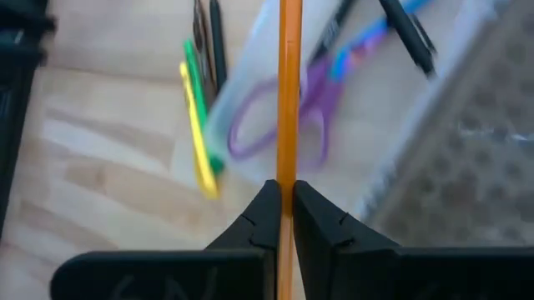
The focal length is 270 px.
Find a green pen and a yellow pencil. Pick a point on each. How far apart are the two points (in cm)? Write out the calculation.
Green pen: at (218, 166), depth ≈ 24.2 cm
Yellow pencil: at (206, 180), depth ≈ 23.9 cm
Offset in the image plane ≈ 1.6 cm
Depth offset = 24.2 - 23.9 = 0.3 cm
Distance = √(offset in the image plane² + depth offset²) = √(1.6² + 0.3²) = 1.6 cm
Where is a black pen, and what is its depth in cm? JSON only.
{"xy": [218, 42], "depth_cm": 24.7}
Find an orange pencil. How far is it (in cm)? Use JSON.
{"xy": [294, 36], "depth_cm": 8.8}
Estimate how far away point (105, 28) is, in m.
0.33
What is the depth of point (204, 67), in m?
0.26
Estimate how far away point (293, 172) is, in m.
0.10
